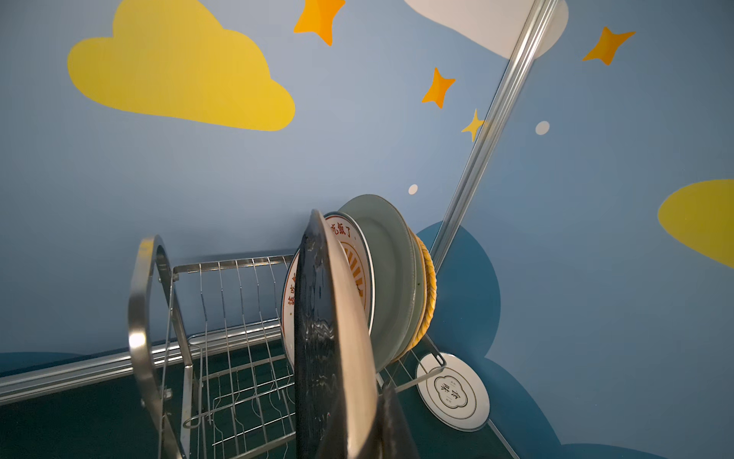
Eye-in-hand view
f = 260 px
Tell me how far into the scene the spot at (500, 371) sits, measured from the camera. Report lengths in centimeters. 65.2 centimetres
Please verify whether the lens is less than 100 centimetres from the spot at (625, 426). yes
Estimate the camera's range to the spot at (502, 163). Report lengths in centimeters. 61.1 centimetres
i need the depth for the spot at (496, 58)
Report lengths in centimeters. 52.5 centimetres
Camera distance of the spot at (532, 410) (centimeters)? 59.2 centimetres
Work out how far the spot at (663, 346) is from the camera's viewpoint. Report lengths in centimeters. 40.9 centimetres
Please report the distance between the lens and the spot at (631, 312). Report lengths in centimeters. 43.9 centimetres
